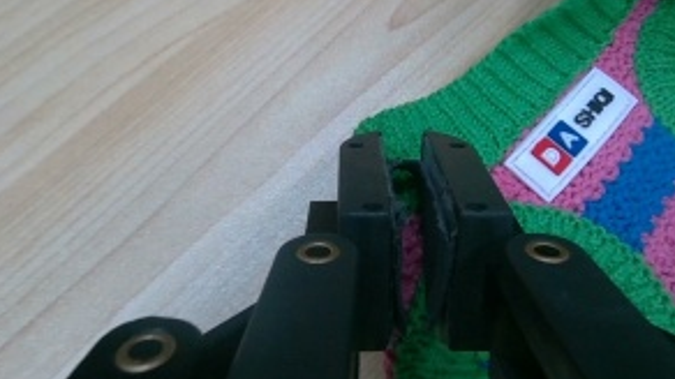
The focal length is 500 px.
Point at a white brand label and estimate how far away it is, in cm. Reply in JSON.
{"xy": [567, 137], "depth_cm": 12.3}
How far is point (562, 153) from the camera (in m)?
0.122
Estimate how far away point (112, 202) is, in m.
0.124
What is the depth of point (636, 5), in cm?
13.6
